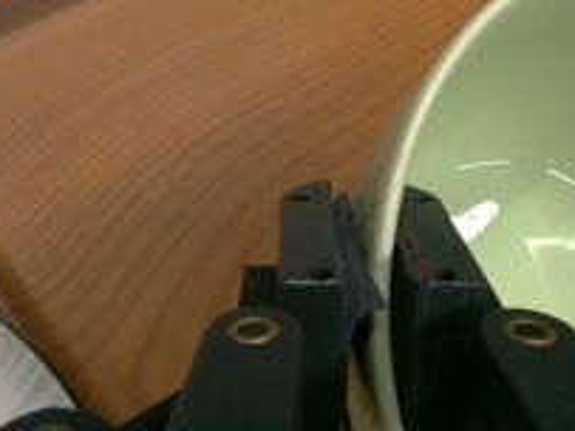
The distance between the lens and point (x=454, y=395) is 7.3cm.
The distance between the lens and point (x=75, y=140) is 18.9cm.
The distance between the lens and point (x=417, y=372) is 7.3cm.
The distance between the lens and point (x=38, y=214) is 18.0cm.
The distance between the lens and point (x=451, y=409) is 7.3cm.
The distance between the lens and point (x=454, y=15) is 24.0cm.
